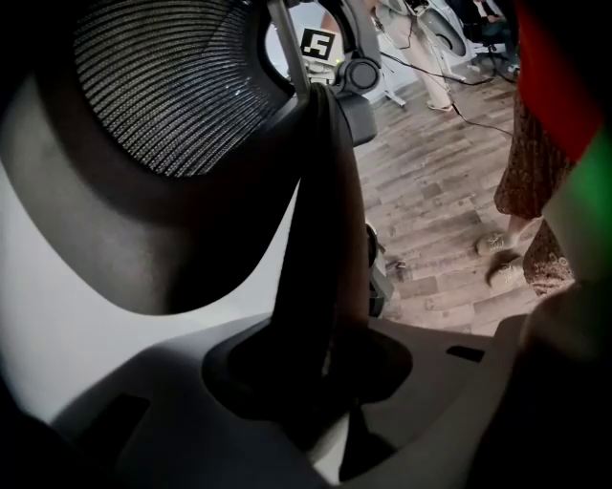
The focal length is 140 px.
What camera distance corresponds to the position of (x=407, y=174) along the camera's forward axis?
38.01 inches

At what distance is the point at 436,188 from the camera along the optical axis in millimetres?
779

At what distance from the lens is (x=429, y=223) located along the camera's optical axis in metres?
0.772

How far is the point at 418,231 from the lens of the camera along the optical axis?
2.671ft

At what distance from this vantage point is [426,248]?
747 mm

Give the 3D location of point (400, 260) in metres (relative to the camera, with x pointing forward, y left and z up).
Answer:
(0.851, -0.623, -0.111)

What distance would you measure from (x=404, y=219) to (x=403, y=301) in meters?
0.563

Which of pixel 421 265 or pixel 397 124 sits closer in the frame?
pixel 421 265

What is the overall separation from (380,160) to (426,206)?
678mm

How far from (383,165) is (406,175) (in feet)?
0.876

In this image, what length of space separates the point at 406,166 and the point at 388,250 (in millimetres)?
752

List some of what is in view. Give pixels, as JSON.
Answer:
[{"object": "backrest", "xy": [172, 86]}]

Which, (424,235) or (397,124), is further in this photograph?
(397,124)

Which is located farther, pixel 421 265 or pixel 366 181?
pixel 366 181

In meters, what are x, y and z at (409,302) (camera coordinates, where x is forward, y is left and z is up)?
(0.726, -0.628, -0.357)

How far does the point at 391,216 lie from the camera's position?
3.220 ft

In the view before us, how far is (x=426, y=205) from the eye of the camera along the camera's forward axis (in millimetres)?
808

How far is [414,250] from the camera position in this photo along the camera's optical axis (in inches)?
31.54
